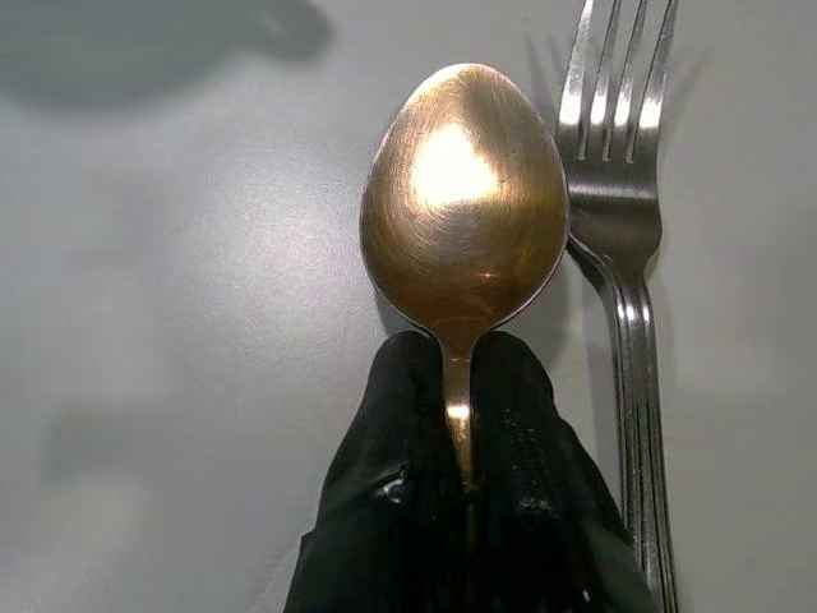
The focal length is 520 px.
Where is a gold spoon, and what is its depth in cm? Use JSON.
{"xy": [462, 203], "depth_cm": 10.3}
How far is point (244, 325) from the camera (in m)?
0.113
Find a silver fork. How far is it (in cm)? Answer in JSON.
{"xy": [626, 243], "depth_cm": 11.5}
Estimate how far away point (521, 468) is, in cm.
6.4
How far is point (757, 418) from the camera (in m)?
0.106
